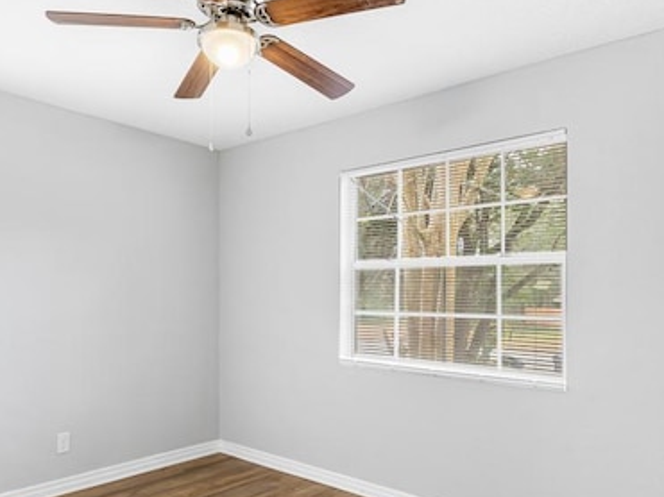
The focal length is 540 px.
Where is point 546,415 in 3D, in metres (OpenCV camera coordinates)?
(1.10, 0.88, 2.90)

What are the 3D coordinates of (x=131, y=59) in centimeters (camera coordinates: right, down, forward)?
(-106, -99, 279)

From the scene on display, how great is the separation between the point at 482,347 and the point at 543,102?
136 centimetres

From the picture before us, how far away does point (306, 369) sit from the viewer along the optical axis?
3899mm

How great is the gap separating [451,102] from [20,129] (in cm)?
266

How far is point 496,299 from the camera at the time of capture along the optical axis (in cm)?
317

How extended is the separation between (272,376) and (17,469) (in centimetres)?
186

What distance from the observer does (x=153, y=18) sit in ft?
6.08

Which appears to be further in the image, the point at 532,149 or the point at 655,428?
the point at 532,149

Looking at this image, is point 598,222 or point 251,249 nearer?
point 598,222

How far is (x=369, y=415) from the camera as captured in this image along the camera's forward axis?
3.55 m

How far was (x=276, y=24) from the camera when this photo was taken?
199 cm

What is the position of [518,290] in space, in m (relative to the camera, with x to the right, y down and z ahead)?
(1.01, 0.24, 3.11)

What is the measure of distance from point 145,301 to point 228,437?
1.37 metres

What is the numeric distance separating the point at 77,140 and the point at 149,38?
132 cm

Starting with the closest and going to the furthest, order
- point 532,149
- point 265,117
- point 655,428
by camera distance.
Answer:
point 655,428 < point 532,149 < point 265,117

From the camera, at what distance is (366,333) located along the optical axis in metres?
3.71

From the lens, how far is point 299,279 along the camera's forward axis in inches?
157

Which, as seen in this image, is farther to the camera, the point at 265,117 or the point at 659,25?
the point at 265,117

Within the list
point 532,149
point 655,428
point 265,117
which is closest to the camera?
point 655,428

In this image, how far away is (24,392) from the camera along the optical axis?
312 cm

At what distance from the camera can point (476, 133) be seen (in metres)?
3.27

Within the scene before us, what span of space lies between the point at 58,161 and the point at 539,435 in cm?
332
